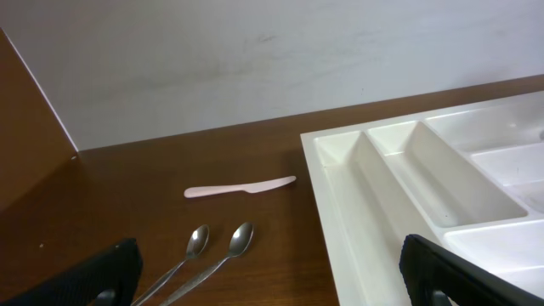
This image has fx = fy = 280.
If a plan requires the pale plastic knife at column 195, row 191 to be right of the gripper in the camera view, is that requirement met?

no

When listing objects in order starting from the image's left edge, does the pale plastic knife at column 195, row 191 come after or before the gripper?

before

